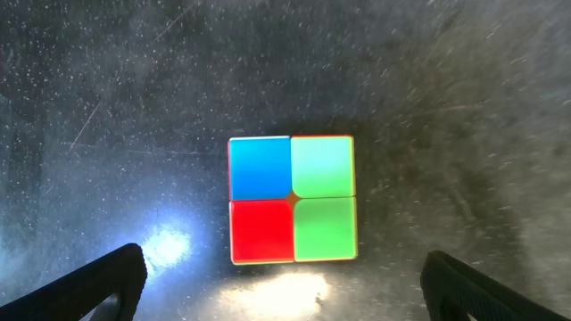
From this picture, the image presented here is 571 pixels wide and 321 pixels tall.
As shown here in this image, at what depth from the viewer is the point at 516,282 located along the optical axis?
165 millimetres

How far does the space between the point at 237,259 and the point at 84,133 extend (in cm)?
11.8

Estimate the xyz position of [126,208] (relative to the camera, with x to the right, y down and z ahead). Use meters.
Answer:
(-0.088, 0.025, 0.160)

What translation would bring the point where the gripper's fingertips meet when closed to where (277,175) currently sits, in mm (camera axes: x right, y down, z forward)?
(-3, -25, 15)

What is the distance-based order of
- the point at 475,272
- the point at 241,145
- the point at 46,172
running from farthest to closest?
the point at 46,172, the point at 241,145, the point at 475,272

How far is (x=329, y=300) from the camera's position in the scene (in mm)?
162

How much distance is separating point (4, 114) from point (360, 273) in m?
0.217

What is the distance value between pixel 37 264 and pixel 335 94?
19.0cm

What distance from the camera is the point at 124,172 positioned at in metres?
0.161

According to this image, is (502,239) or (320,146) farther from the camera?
(502,239)

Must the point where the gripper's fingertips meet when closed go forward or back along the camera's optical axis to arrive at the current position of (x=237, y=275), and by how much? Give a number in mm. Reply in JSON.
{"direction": "forward", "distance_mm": 63}

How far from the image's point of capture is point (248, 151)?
0.370 ft

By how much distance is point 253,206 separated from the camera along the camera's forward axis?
11.3 centimetres

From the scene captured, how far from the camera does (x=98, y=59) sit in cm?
16.2

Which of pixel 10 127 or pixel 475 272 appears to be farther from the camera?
pixel 10 127

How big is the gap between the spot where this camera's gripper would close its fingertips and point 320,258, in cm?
2.2

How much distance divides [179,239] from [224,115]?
73 mm

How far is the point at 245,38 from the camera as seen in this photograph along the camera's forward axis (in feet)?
0.538

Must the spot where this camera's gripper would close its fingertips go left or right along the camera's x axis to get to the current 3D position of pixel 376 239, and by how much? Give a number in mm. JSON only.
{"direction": "right", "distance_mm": 51}

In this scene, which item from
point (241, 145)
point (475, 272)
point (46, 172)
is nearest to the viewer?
point (475, 272)

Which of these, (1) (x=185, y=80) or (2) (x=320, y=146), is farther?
(1) (x=185, y=80)

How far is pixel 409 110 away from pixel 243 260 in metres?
0.121

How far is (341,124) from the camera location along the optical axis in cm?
16.3

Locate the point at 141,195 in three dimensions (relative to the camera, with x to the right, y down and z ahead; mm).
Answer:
(-80, 18, 161)

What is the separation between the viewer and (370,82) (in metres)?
0.164

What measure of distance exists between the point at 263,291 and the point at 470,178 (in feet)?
0.436

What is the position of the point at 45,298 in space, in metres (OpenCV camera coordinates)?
(-0.051, 0.029, 0.062)
